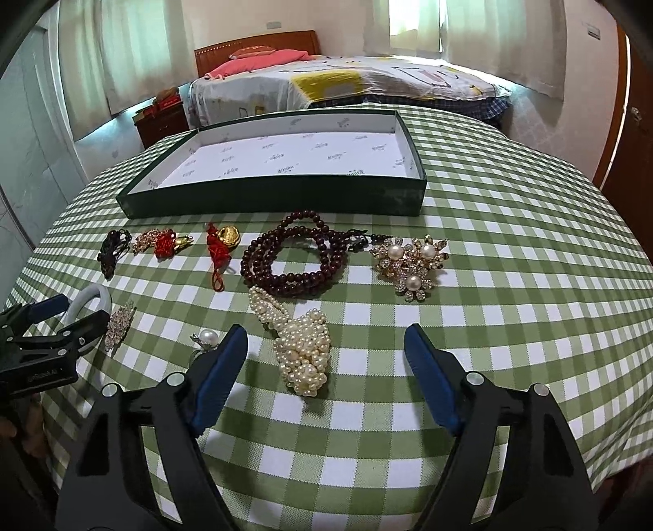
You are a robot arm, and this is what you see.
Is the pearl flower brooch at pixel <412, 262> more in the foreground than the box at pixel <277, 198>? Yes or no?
Yes.
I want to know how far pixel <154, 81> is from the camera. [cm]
142 cm.
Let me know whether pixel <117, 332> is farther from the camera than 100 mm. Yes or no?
Yes.
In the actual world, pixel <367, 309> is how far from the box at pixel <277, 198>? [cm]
12 cm.
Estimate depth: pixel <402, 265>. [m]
0.15 m.
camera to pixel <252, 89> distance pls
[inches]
27 in.
